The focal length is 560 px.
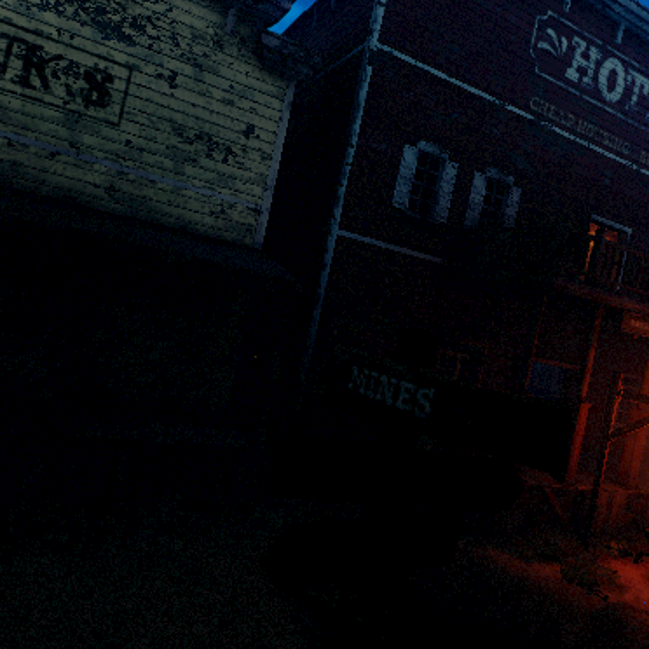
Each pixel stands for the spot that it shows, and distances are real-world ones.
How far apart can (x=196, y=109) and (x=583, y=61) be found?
10206mm

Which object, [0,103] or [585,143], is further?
[585,143]

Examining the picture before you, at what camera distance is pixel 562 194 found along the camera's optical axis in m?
14.1

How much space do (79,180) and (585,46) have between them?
1261cm

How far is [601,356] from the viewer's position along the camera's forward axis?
15.3 meters

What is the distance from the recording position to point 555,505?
11.0 m

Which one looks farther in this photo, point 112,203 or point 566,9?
point 566,9

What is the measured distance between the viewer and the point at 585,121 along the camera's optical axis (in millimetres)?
14123

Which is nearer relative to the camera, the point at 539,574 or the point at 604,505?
the point at 539,574

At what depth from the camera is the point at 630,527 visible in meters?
12.4

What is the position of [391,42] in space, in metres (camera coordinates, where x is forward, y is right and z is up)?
(11.50, 1.42, 5.99)

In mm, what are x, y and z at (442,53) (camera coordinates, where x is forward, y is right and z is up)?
(12049, 2615, 6055)

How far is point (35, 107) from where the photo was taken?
8870mm

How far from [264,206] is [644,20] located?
1186cm

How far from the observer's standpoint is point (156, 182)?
32.0 ft

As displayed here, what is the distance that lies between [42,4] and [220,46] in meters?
2.85

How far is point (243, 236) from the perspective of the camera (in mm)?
10548

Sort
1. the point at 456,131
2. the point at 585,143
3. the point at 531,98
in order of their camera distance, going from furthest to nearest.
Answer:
the point at 585,143, the point at 531,98, the point at 456,131

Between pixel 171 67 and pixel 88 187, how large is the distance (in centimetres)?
257

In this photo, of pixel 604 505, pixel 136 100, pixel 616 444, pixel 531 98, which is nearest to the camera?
pixel 136 100

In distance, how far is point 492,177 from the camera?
12962mm

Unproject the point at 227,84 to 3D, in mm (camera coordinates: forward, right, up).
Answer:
(10074, -1774, 4426)

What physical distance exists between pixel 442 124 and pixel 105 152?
23.4 ft
